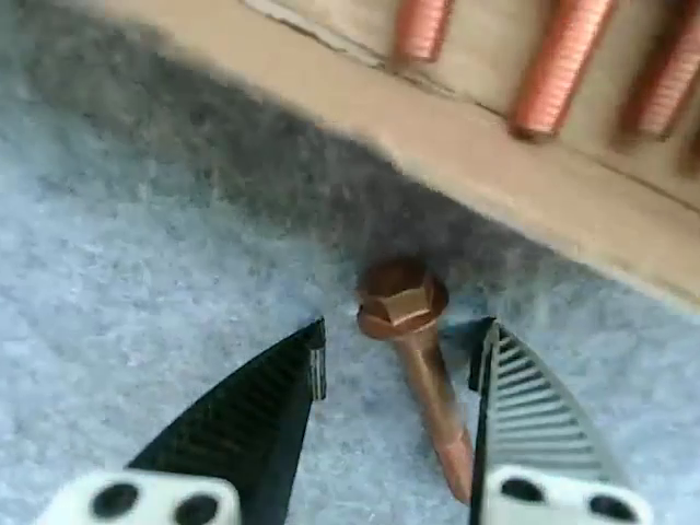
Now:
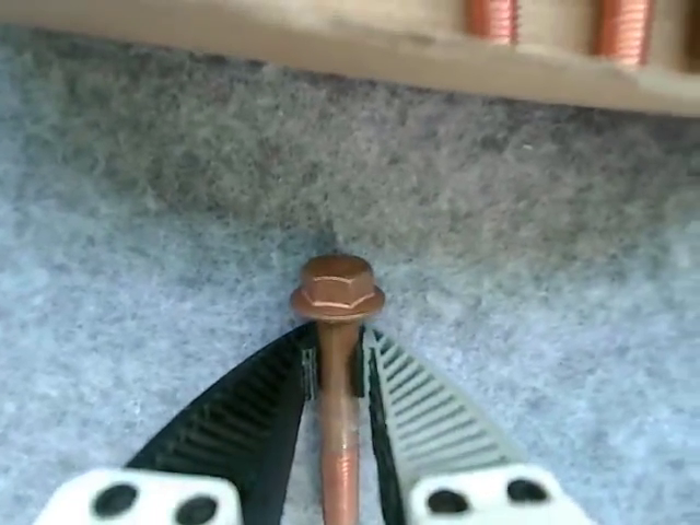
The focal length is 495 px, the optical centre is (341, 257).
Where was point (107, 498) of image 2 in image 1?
on the gripper
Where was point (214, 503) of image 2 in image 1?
on the gripper
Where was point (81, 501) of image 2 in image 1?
on the gripper
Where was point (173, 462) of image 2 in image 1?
on the gripper
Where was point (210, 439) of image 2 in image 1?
on the gripper
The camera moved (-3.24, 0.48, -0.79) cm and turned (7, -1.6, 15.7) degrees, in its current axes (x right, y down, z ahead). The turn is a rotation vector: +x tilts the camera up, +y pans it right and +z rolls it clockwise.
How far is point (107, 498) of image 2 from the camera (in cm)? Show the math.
Match in image 1: it moves with the camera, so can't triangulate
Depth ≈ 7.3 cm
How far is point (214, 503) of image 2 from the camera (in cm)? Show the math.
Match in image 1: it moves with the camera, so can't triangulate
Depth ≈ 7.3 cm
